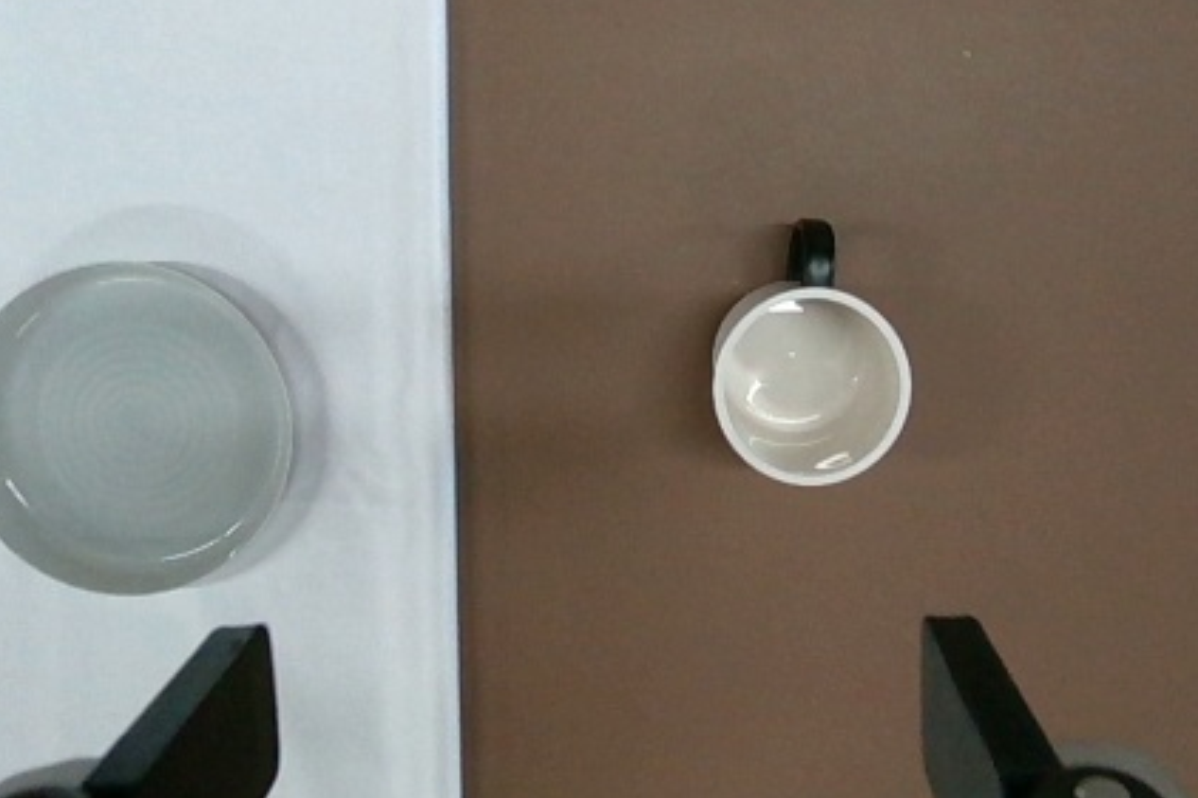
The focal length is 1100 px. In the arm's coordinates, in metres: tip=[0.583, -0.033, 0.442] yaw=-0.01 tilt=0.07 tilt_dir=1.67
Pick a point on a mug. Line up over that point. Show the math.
Mug: pixel (813, 370)
Where the gripper would land: (651, 310)
Error right in the picture ≈ 0.087 m
Error up in the picture ≈ -0.034 m
Picture right, in the arm's axes = (cos(yaw), sin(yaw)) = (cos(-0.01), sin(-0.01)) = (1.000, -0.010)
Picture up, in the arm's axes = (-sin(yaw), cos(yaw)) = (0.010, 1.000)
Move = error right · picture right + error up · picture up = 0.087 · (1.000, -0.010) + (-0.034) · (0.010, 1.000) = (0.087, -0.035) m
Target = tip + move = (0.583, -0.033) + (0.087, -0.035) = (0.670, -0.068) m
Length of the move = √(0.087² + (-0.035)²) = 0.094 m
Lined up before the move (within 0.02 m)? 0.094 ≥ 0.02, so no
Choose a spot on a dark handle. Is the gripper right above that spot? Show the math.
Dark handle: pixel (813, 237)
Where the gripper would land: (651, 310)
Error right in the picture ≈ 0.085 m
Error up in the picture ≈ 0.040 m
Picture right, in the arm's axes = (cos(yaw), sin(yaw)) = (cos(-0.01), sin(-0.01)) = (1.000, -0.010)
Picture up, in the arm's axes = (-sin(yaw), cos(yaw)) = (0.010, 1.000)
Move = error right · picture right + error up · picture up = 0.085 · (1.000, -0.010) + 0.040 · (0.010, 1.000) = (0.085, 0.039) m
Target = tip + move = (0.583, -0.033) + (0.085, 0.039) = (0.668, 0.006) m
Length of the move = √(0.085² + 0.039²) = 0.094 m
Lined up (within 0.02 m)? 0.094 ≥ 0.02, so no
